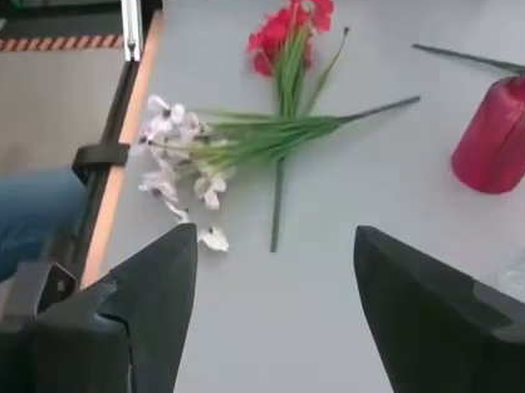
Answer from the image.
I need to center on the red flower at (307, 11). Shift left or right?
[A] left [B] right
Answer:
B
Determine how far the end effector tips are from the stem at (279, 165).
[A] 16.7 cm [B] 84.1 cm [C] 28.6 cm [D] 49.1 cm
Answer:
C
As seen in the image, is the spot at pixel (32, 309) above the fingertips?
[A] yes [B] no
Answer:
B
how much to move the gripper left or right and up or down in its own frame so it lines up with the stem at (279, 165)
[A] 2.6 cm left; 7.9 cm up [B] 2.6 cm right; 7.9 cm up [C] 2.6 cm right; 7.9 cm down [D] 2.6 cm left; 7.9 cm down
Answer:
C
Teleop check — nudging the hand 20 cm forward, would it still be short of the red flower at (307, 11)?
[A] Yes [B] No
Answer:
A
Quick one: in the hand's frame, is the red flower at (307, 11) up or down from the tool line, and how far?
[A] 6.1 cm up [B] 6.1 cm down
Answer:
A
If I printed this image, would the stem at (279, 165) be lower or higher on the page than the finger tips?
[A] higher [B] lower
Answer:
A
